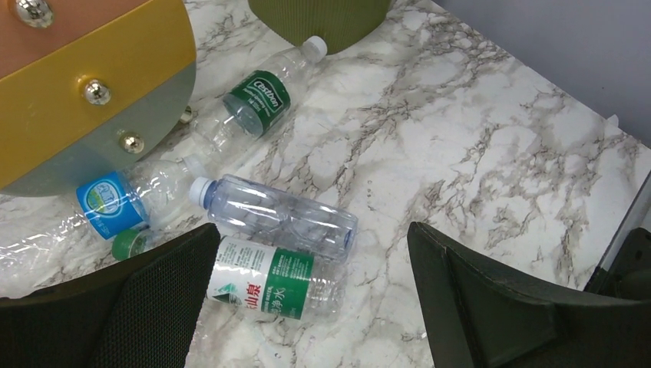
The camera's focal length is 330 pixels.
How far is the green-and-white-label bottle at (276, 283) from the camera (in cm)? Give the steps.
True size ≈ 5.8 cm
Edges: (270, 312), (285, 249)
Size in the image = √((285 - 270)² + (312 - 249)²) = 65 px
Depth = focal length · true size / size in the image = 330 · 5.8 / 65 = 29.4 cm
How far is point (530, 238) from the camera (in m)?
0.417
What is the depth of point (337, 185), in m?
0.420
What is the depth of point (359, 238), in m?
0.393
